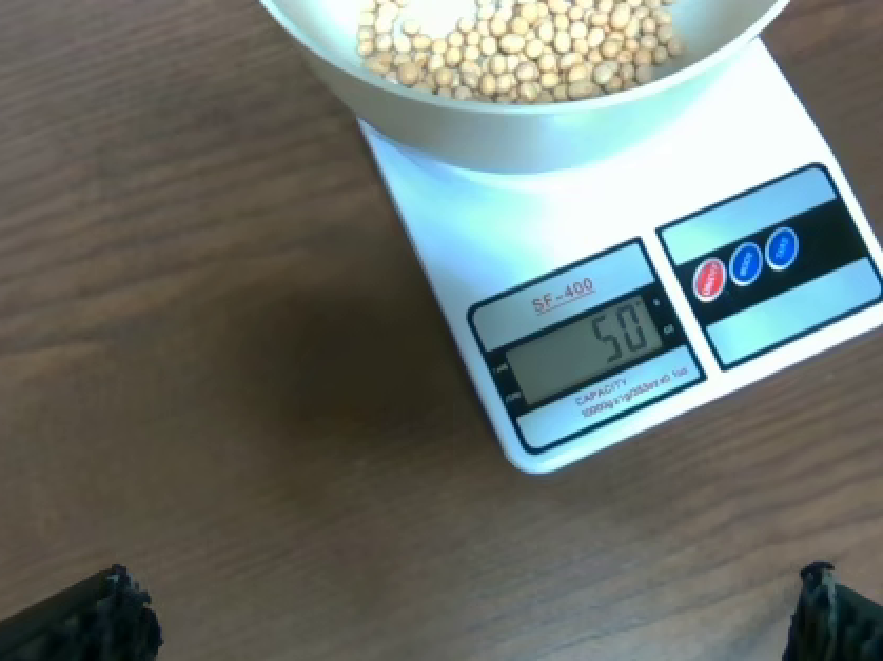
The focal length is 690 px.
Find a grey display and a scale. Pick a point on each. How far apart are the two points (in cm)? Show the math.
Grey display: at (589, 348), depth ≈ 23.4 cm
Scale: at (650, 274), depth ≈ 23.7 cm
Gap in the image plane ≈ 3.4 cm
Depth gap = 23.7 − 23.4 = 0.3 cm
Straight-line distance = √(gap in the image plane² + depth gap²) = √(3.4² + 0.3²) = 3.4 cm
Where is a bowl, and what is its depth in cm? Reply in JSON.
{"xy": [500, 137], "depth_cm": 17.8}
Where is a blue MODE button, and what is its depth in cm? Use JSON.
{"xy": [780, 249], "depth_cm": 23.9}
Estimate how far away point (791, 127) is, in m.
0.246
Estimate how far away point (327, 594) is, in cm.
23.5
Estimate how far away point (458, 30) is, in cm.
23.7
